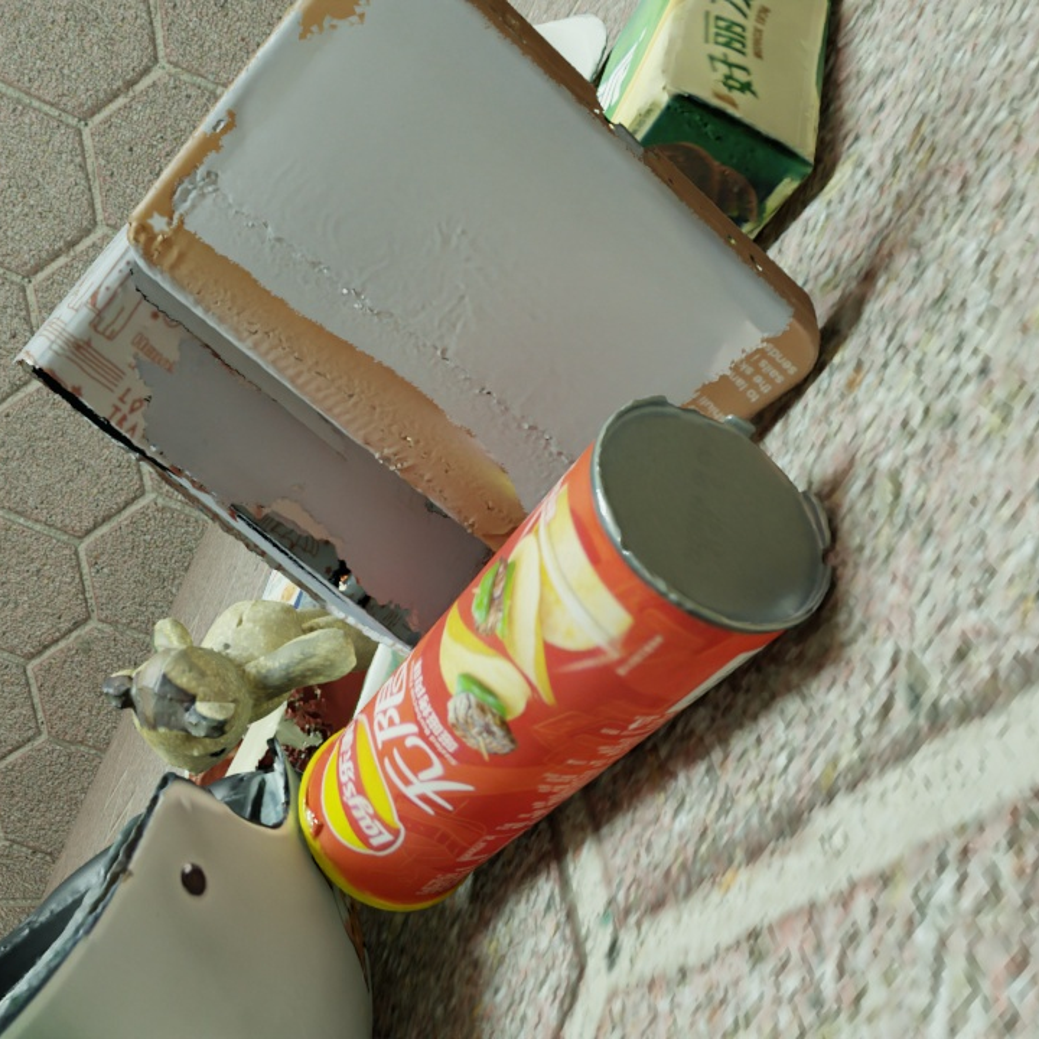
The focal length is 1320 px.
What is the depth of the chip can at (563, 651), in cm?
40.4
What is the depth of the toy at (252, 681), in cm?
59.8
